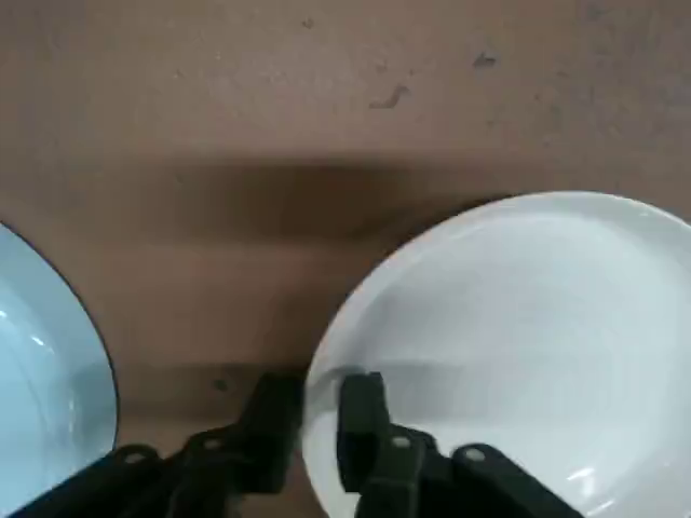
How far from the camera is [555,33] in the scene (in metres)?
0.147

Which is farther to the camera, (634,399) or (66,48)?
(634,399)

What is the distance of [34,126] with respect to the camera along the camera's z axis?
0.145 meters

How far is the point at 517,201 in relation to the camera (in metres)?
0.148

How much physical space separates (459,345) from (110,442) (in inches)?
5.99

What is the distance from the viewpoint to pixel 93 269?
0.524 ft

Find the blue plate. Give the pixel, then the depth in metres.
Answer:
(48, 366), 0.148 metres

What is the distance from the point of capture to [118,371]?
0.173 m

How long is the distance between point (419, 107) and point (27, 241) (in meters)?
0.154

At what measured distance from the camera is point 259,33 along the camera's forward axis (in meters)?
0.141

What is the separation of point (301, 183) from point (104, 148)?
7.1cm

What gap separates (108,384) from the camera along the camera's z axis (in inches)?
6.64

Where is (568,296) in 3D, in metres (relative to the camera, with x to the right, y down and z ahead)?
(0.088, 0.013, 0.166)

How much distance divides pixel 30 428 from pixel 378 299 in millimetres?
135

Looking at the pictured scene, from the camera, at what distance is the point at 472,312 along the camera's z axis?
167mm

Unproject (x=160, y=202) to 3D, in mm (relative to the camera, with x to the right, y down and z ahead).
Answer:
(-70, -23, 154)
